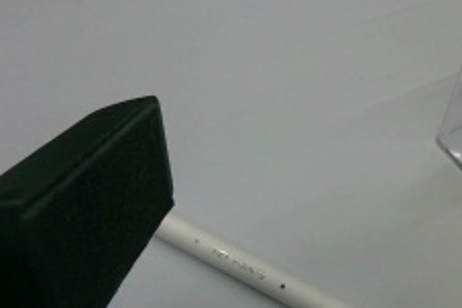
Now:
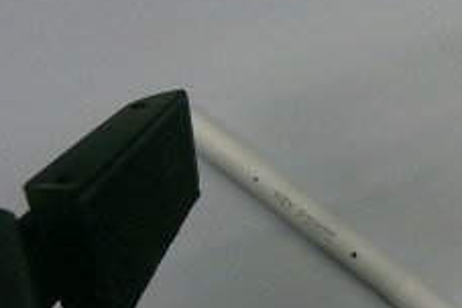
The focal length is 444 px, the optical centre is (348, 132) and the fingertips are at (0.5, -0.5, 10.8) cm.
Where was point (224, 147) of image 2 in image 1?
[170, 222]
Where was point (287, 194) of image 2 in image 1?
[224, 250]
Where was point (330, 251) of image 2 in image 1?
[263, 289]
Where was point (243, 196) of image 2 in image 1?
[187, 260]
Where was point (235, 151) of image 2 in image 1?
[178, 225]
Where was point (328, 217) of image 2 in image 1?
[258, 260]
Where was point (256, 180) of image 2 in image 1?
[197, 242]
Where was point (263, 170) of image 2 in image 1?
[202, 235]
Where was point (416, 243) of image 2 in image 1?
[333, 274]
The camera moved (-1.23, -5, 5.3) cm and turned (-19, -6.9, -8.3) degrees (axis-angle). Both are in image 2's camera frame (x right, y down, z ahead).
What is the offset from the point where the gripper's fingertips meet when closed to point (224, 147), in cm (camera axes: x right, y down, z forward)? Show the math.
Same point in image 1: (170, 222)
Lens distortion: small
Corrected for the turn = (170, 222) rotated by (19, 6.9, 8.3) degrees = (230, 51)
Parallax in y = 51 - 147 = -96 px
Pixels from centre = 51 - 132 = -81 px
Depth = (focal length · move down - pixels from centre · move ahead) / parallax = (444 · (-5) - (-81) · 5.3) / (-96) = (-2220 - (-429.3)) / (-96) = -1790.7 / (-96) = 18.7 cm
Right of the camera = (x - centre x) · depth / focal length = (224 - 348) · 18.7 / 444 = -5.2 cm
Down from the camera = (y - centre y) · depth / focal length = (147 - 132) · 18.7 / 444 = 0.6 cm
From the fingertips = (right, down, depth) - fingertips = (-5.2, 0.6, 18.7) - (0.5, -0.5, 10.8) = (-5.7, 1.1, 7.9) cm
Between the fingers? no
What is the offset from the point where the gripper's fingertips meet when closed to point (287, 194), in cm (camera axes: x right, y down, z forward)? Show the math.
Same point in image 1: (224, 250)
Lens distortion: small
Corrected for the turn = (224, 250) rotated by (19, 6.9, 8.3) degrees = (278, 85)
Parallax in y = 85 - 194 = -109 px
Pixels from centre = 85 - 132 = -47 px
Depth = (focal length · move down - pixels from centre · move ahead) / parallax = (444 · (-5) - (-47) · 5.3) / (-109) = (-2220 - (-249.1)) / (-109) = -1970.9 / (-109) = 18.1 cm
Right of the camera = (x - centre x) · depth / focal length = (287 - 348) · 18.1 / 444 = -2.5 cm
Down from the camera = (y - centre y) · depth / focal length = (194 - 132) · 18.1 / 444 = 2.5 cm
From the fingertips = (right, down, depth) - fingertips = (-2.5, 2.5, 18.1) - (0.5, -0.5, 10.8) = (-3.0, 3.0, 7.3) cm
Between the fingers? no
